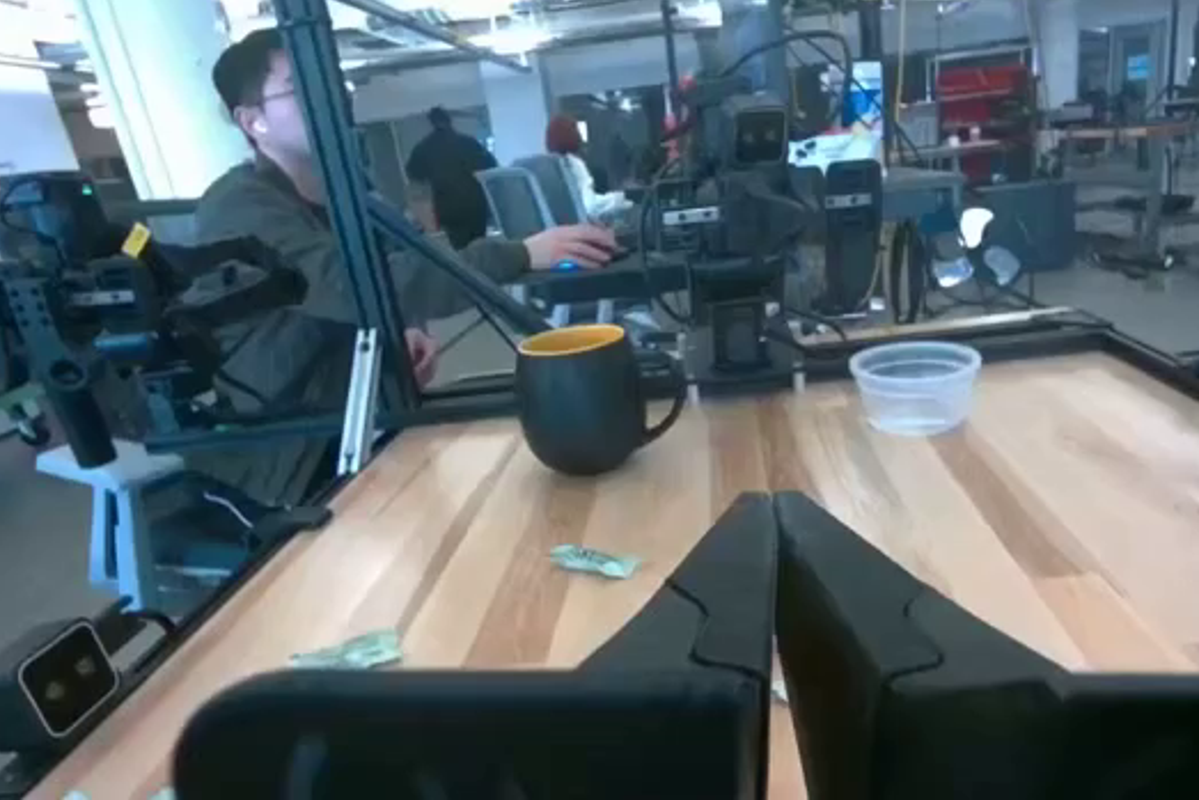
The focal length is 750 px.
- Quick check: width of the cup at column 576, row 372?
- 12.3 cm wide.
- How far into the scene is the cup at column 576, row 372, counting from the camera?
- 57.7 cm or so.
